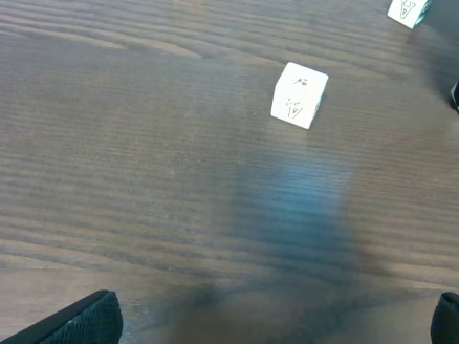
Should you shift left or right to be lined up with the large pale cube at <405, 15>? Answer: Right
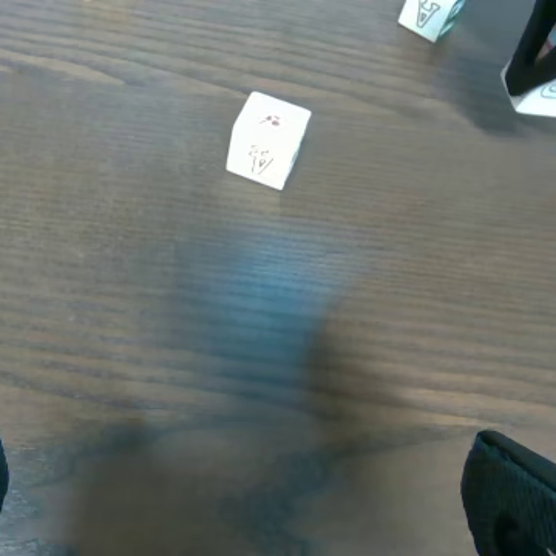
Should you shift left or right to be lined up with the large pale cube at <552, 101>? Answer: Right
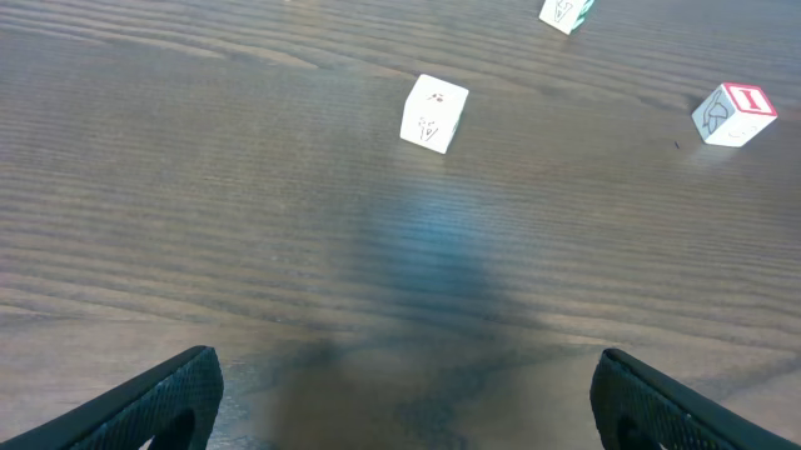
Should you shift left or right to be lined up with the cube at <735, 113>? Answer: Right
